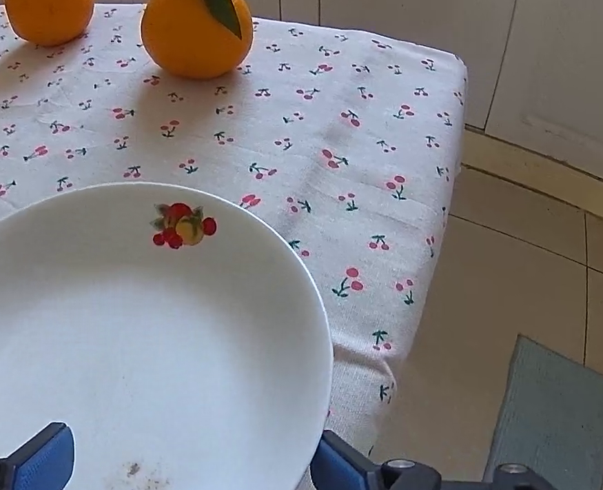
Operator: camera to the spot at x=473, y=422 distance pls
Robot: 76.2 centimeters
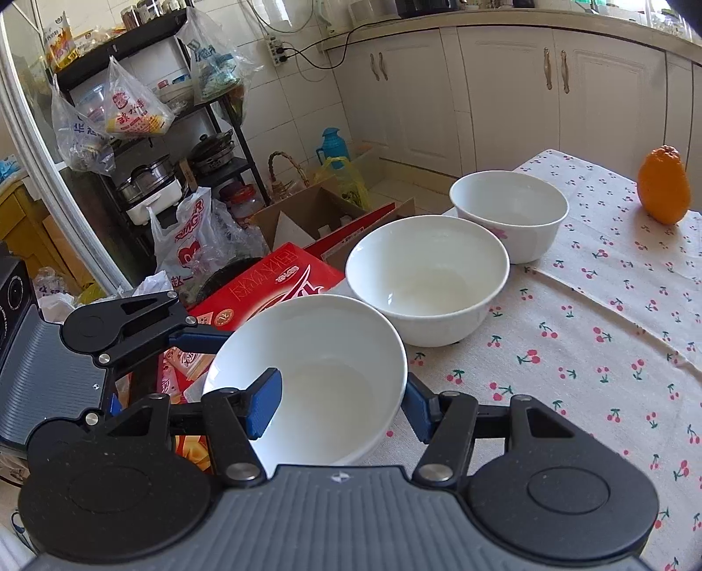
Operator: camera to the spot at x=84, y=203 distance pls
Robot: 94.0 centimeters
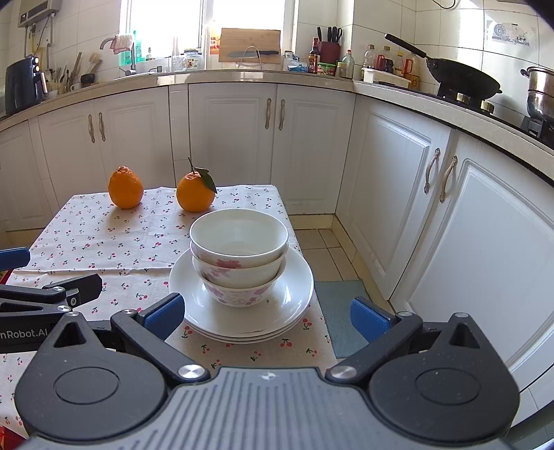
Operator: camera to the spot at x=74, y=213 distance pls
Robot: 48.9 centimeters
